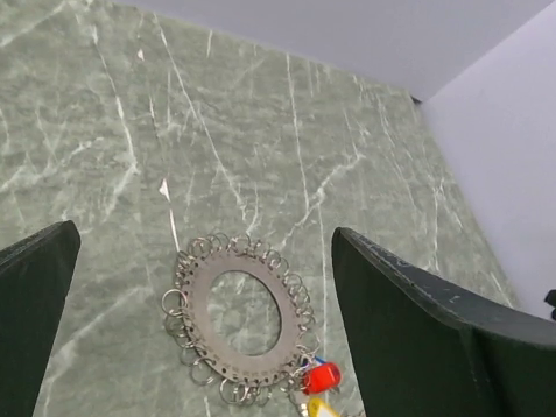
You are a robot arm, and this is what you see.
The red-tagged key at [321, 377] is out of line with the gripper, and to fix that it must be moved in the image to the left.
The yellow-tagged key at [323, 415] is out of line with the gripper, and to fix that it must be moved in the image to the left.
